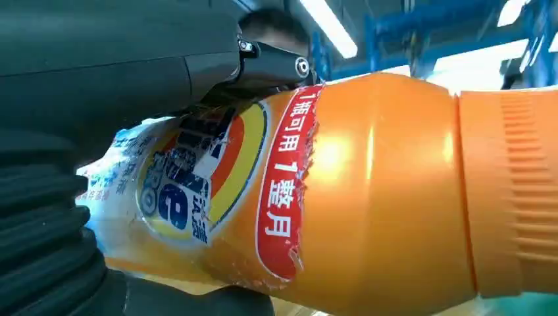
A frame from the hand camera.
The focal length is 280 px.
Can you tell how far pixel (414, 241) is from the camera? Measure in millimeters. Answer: 73 mm
